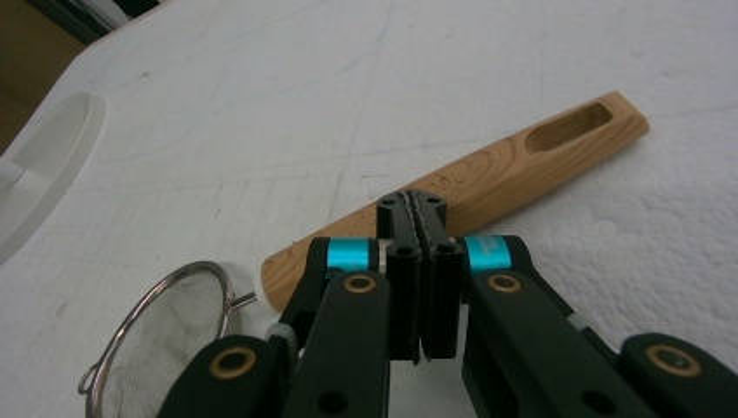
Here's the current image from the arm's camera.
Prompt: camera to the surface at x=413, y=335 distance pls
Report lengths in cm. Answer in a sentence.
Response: Its depth is about 7.7 centimeters.

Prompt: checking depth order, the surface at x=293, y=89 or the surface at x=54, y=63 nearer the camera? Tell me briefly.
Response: the surface at x=293, y=89

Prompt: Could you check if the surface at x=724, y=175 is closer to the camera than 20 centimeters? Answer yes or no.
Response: yes

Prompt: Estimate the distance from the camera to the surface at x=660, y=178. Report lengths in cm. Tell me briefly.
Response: Depth: 9.7 centimeters.

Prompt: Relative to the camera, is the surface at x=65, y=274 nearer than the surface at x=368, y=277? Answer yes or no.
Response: no

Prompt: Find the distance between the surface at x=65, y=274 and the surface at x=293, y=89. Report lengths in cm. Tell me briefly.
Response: Best guess: 19.1 centimeters.

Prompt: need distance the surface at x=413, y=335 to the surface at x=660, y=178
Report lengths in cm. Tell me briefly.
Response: Roughly 7.7 centimeters in a straight line.

